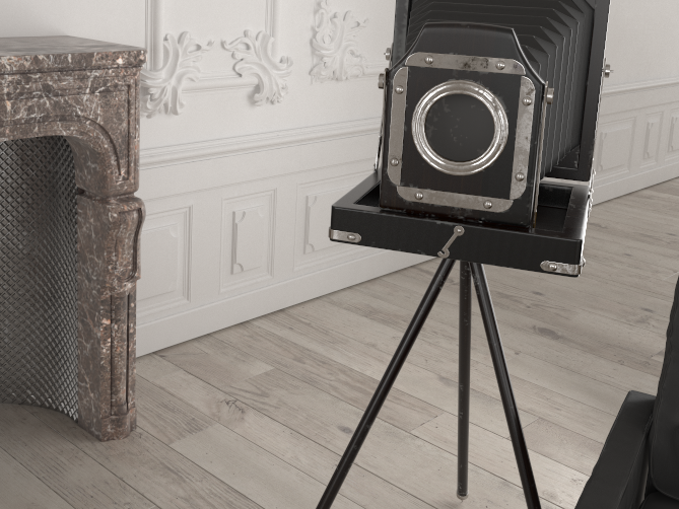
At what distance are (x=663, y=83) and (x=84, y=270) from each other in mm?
5008

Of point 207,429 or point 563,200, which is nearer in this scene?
point 563,200

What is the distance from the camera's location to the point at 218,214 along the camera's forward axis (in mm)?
3609

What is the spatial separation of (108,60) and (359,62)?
1702 millimetres

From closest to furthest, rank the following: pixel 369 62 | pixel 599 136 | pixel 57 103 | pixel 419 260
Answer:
pixel 57 103 → pixel 369 62 → pixel 419 260 → pixel 599 136

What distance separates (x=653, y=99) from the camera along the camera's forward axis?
6469 millimetres

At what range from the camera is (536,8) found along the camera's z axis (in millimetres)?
1980

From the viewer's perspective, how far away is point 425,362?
362cm

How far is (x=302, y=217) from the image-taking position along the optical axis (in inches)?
158

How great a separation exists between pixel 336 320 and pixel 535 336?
2.79 ft

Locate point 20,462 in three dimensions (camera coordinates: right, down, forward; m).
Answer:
(-0.96, 0.63, 2.75)

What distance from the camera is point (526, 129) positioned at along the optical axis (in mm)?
1739

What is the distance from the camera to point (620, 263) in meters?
4.98

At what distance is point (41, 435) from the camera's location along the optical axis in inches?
114

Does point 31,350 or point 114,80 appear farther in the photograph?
point 31,350

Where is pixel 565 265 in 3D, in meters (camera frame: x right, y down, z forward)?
(0.44, 0.02, 1.78)

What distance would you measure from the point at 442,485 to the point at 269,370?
90cm

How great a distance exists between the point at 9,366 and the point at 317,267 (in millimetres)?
1537

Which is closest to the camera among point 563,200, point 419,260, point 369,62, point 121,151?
point 563,200

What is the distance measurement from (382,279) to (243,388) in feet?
4.49

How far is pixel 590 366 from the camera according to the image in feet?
12.1

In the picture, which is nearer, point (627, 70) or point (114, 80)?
point (114, 80)

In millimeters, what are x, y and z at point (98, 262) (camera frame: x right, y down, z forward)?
(-733, 24, 2723)
